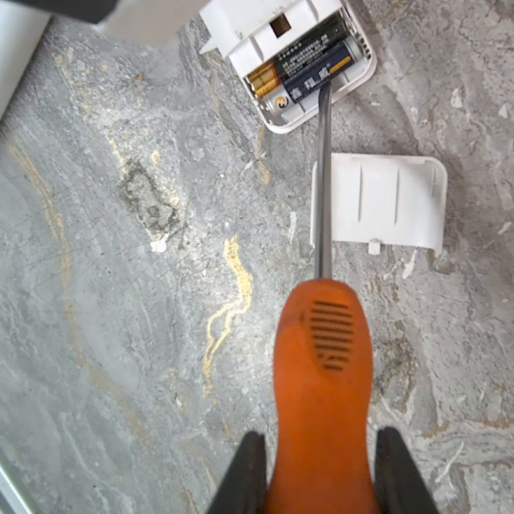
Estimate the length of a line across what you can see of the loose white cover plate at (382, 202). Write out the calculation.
Real size ≈ 3.6 cm
Opposite edges: (386, 244), (390, 155)
Apparent size = √((390 − 386)² + (244 − 155)²) = 89 px
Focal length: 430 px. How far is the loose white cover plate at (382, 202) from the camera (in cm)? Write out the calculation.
Depth = focal length × real size ÷ apparent size = 430 × 3.6 ÷ 89 = 17.4 cm
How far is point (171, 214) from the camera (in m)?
0.20
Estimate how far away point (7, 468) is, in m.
0.24
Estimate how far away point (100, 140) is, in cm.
20.2
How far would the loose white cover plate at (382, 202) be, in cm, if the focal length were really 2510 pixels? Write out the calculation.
Depth = focal length × real size ÷ apparent size = 2510 × 3.6 ÷ 89 = 101.5 cm
